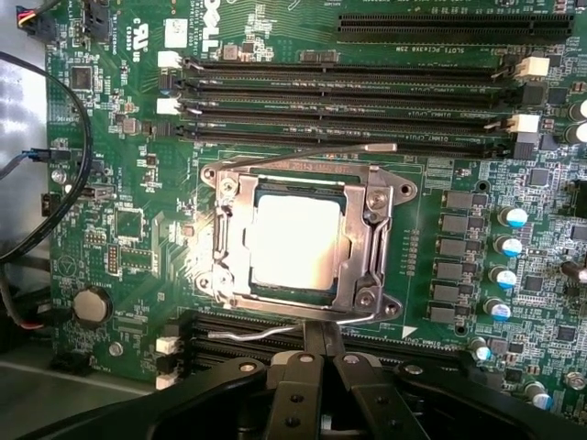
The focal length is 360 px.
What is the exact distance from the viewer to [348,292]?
0.541 feet

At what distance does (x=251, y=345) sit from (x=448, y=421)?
0.11 m

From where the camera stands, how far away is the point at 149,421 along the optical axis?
0.07 m

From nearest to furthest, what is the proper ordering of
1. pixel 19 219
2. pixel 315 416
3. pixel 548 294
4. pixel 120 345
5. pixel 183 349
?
pixel 315 416 < pixel 548 294 < pixel 183 349 < pixel 120 345 < pixel 19 219

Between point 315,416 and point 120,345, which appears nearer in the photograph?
point 315,416

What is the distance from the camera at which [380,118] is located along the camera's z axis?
157 mm

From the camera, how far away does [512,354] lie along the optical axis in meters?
0.16

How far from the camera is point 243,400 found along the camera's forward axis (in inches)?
3.75

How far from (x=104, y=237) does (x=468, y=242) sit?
0.18m

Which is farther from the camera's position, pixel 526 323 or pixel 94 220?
pixel 94 220

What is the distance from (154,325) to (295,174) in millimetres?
113

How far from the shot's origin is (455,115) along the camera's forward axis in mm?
152

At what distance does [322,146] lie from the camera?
0.16m

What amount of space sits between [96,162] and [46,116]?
0.131 feet

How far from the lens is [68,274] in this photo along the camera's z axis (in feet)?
0.67

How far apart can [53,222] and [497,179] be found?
0.20 metres

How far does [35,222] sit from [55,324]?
0.07 meters

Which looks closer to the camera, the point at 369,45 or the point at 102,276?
the point at 369,45

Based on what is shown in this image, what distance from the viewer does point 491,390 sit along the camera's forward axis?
0.291ft

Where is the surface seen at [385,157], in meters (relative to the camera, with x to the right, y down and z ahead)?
(0.041, -0.030, 0.161)

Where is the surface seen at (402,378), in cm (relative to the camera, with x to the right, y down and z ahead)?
(3.0, 4.2, 9.8)

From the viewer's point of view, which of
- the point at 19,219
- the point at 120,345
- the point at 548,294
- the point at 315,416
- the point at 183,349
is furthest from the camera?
the point at 19,219

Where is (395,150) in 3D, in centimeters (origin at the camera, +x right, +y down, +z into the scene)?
(4.4, -3.1, 15.4)
